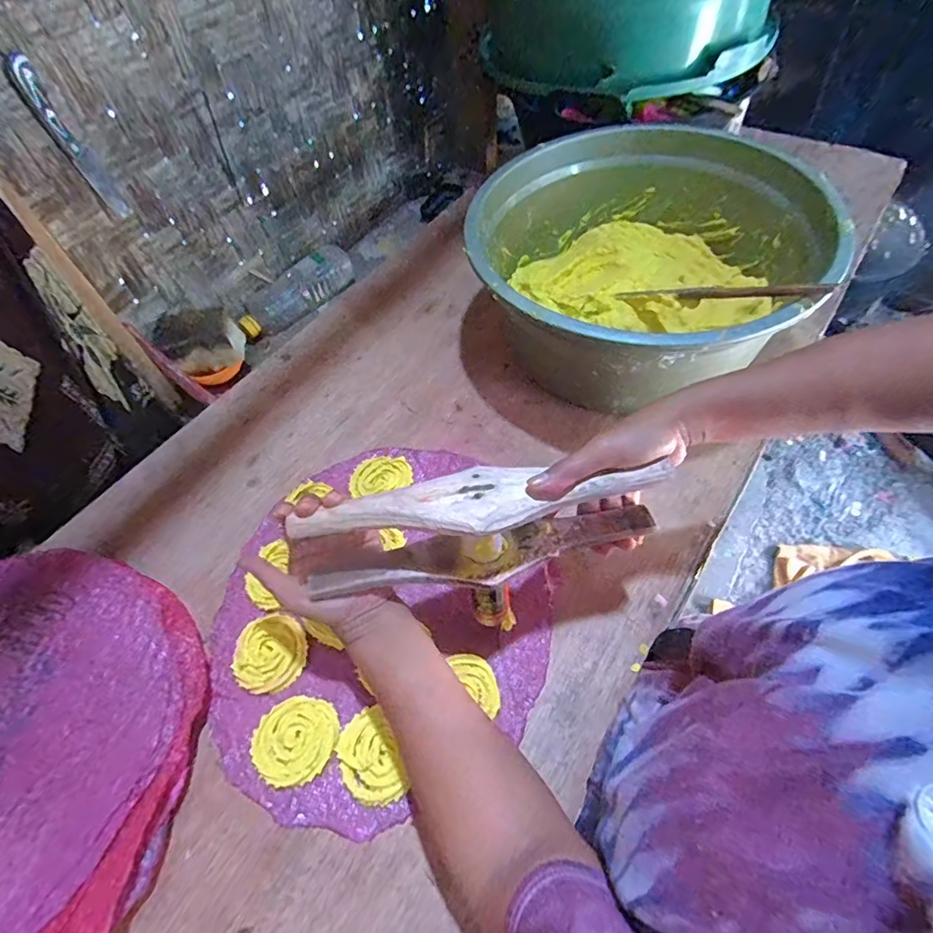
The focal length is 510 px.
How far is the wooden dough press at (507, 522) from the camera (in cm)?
41.2
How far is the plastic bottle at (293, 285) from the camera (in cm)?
92.3
